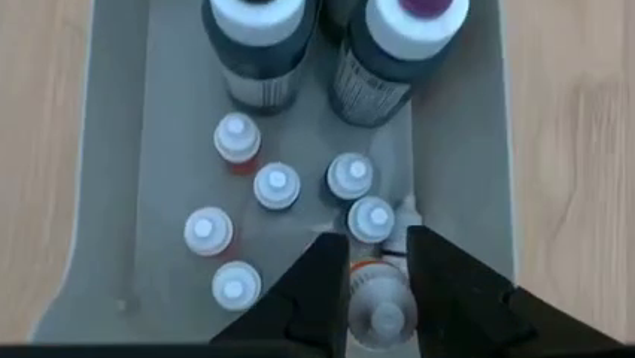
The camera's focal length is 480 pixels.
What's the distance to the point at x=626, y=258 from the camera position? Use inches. 9.1 inches.
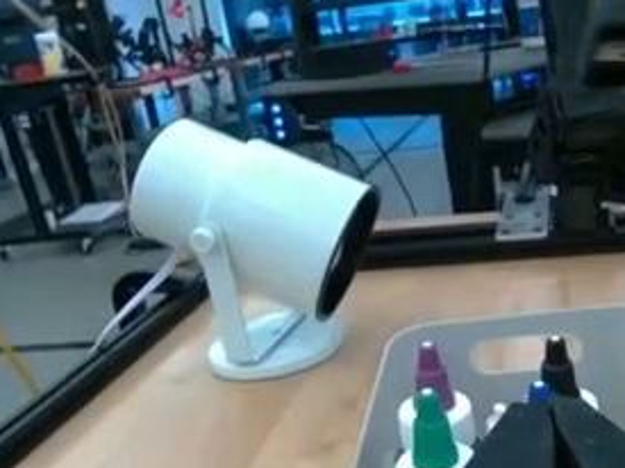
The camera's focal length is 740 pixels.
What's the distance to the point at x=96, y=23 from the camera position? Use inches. 165.6 inches.
